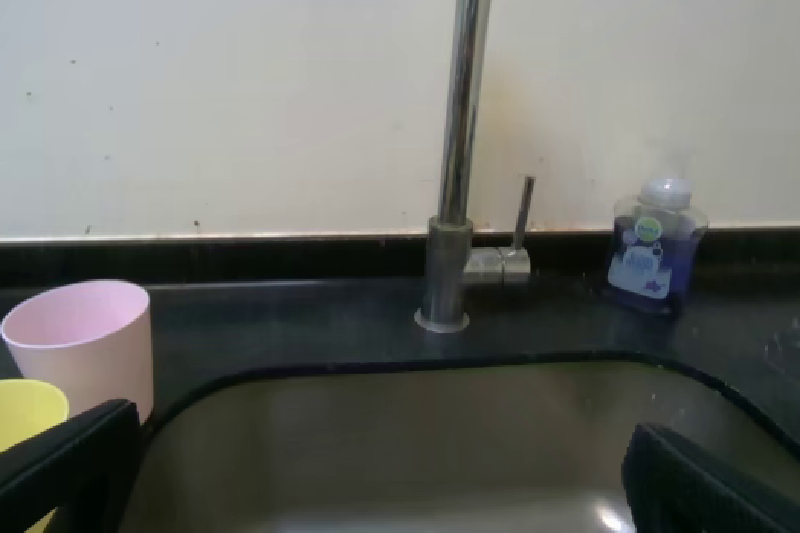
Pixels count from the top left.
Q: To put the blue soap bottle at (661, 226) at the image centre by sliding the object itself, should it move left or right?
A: Left
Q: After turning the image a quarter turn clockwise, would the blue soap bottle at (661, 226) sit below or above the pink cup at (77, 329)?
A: Below
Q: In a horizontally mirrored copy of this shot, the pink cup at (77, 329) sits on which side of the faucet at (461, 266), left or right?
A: Right
